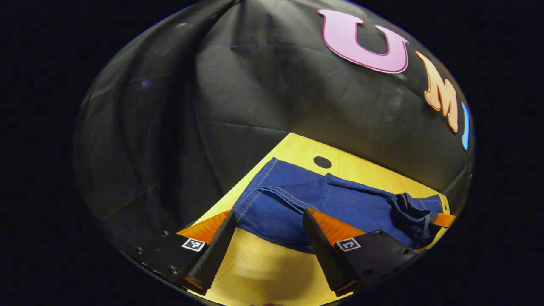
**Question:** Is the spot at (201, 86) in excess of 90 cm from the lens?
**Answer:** nope

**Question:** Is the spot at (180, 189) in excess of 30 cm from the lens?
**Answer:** yep

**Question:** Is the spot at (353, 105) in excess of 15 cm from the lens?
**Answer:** yep

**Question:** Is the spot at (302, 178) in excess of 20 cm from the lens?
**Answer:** yep

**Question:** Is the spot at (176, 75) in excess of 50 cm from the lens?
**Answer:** nope

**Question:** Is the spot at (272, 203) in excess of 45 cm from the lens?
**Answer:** nope

